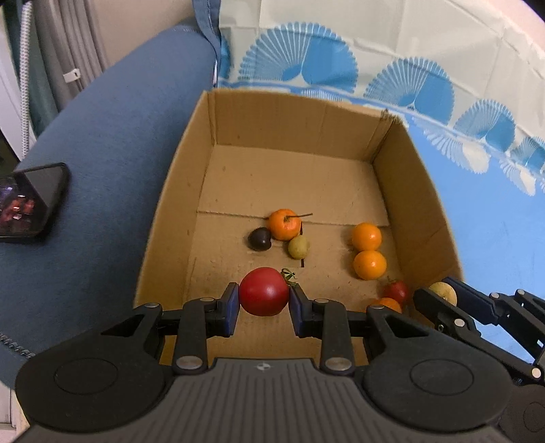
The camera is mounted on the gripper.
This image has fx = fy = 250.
point (296,28) camera distance: 416mm
distance camera to point (355,172): 383mm
point (449,218) camera distance: 385mm
point (305,161) z-depth: 385mm
